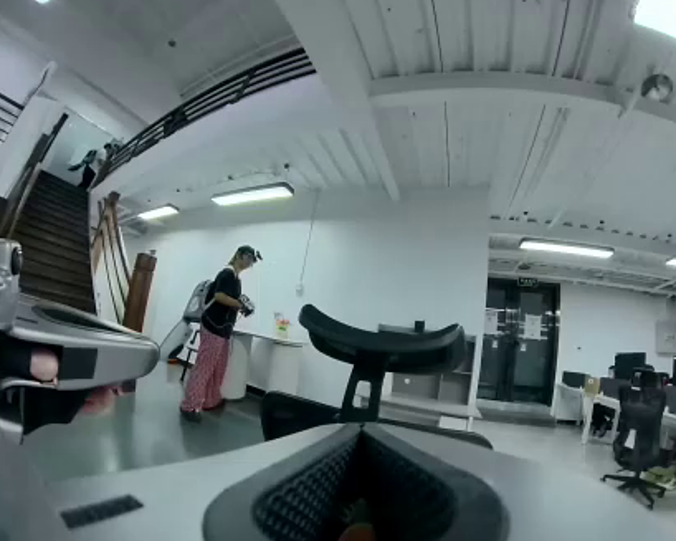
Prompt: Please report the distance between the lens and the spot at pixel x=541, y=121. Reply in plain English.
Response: 4.8 feet.

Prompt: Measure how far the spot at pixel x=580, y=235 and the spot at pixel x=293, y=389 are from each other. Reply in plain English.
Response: My estimate is 12.5 feet.

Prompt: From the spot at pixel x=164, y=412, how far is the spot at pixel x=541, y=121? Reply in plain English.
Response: My estimate is 12.5 feet.

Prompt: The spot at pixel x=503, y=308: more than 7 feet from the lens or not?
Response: yes

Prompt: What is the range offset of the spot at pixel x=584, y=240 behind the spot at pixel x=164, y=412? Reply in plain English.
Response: 2.0 feet farther.

